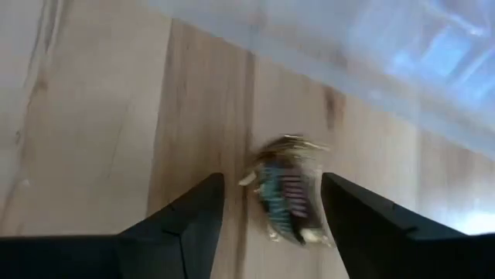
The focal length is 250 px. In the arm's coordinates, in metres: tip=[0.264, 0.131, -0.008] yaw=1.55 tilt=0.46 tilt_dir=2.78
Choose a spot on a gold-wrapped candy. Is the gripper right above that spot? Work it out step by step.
Gold-wrapped candy: at (288, 198)
Spot straight below the gripper: (276, 182)
Error right in the image ≈ 0.004 m
Error up in the image ≈ -0.006 m
Image right, in the arm's axes = (cos(yaw), sin(yaw)) = (cos(1.55), sin(1.55)) = (0.021, 1.000)
Image up, in the arm's axes = (-sin(yaw), cos(yaw)) = (-1.000, 0.021)
Move = error right × image right + error up × image up = 0.004 × (0.021, 1.000) + (-0.006) × (-1.000, 0.021) = (0.006, 0.004) m
Goal = tip + move = (0.264, 0.131) + (0.006, 0.004) = (0.270, 0.135) m
Distance to move = √(0.006² + 0.004²) = 0.007 m
Lined up (within 0.02 m)? 0.007 < 0.02, so yes
